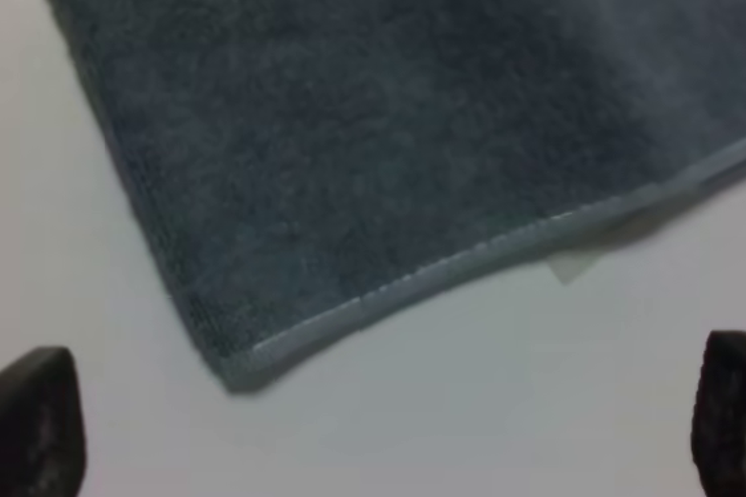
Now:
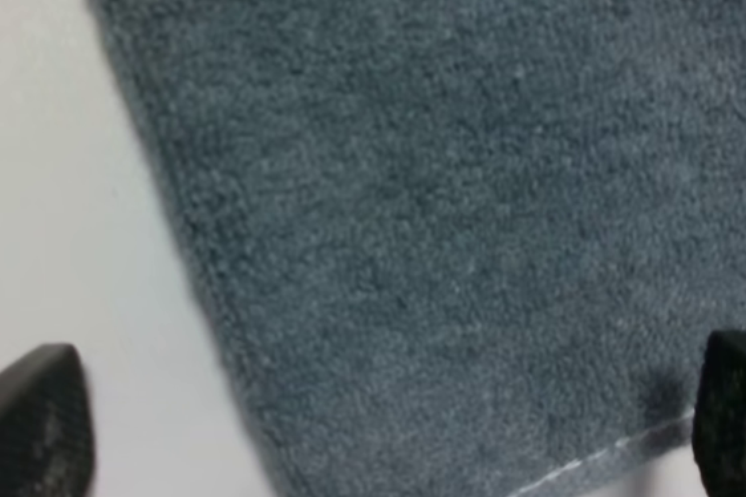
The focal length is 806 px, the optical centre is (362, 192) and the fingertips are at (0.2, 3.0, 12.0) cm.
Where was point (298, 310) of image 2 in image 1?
[192, 208]
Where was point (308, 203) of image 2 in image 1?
[195, 154]
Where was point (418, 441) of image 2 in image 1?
[264, 283]
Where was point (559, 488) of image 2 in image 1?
[348, 313]
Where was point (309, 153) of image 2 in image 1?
[195, 128]
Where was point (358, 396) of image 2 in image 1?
[227, 255]
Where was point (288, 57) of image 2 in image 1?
[181, 78]
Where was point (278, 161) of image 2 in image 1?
[177, 131]
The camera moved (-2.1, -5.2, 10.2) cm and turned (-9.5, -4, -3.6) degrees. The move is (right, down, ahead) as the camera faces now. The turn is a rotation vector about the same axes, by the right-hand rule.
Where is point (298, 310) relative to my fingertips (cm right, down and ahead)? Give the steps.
In image 1: (192, 208)
Lens distortion: small
Without the rotation = (192, 208) rotated by (9.5, 4, 3.6) degrees = (252, 65)
Parallax in y = 65 − 310 = -245 px
Pixels from centre = 65 − 192 = -127 px
Depth = (focal length × move down − pixels from centre × move ahead) ÷ parallax = (806 × (-5.2) − (-127) × 10.2) ÷ (-245) = (-4191.2 − (-1295.4)) ÷ (-245) = -2895.8 ÷ (-245) = 11.8 cm
Right of the camera = (x − centre x) × depth ÷ focal length = (298 − 362) × 11.8 ÷ 806 = -0.9 cm
Down from the camera = (y − centre y) × depth ÷ focal length = (310 − 192) × 11.8 ÷ 806 = 1.7 cm
From the fingertips = (right, down, depth) − fingertips = (-0.9, 1.7, 11.8) − (0.2, 3.0, 12.0) = (-1.1, -1.3, -0.2) cm
Would the fingertips close on that exact spot? maybe
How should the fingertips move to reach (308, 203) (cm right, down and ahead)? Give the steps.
In image 1: (195, 154)
Lens distortion: small
Without the rotation = (195, 154) rotated by (9.5, 4, 3.6) degrees = (257, 10)
Parallax in y = 10 − 203 = -193 px
Pixels from centre = 10 − 192 = -182 px
Depth = (focal length × move down − pixels from centre × move ahead) ÷ parallax = (806 × (-5.2) − (-182) × 10.2) ÷ (-193) = (-4191.2 − (-1856.4)) ÷ (-193) = -2334.8 ÷ (-193) = 12.1 cm
Right of the camera = (x − centre x) × depth ÷ focal length = (308 − 362) × 12.1 ÷ 806 = -0.8 cm
Down from the camera = (y − centre y) × depth ÷ focal length = (203 − 192) × 12.1 ÷ 806 = 0.2 cm
From the fingertips = (right, down, depth) − fingertips = (-0.8, 0.2, 12.1) − (0.2, 3.0, 12.0) = (-1.0, -2.8, 0.1) cm
Would the fingertips close on that exact spot? no
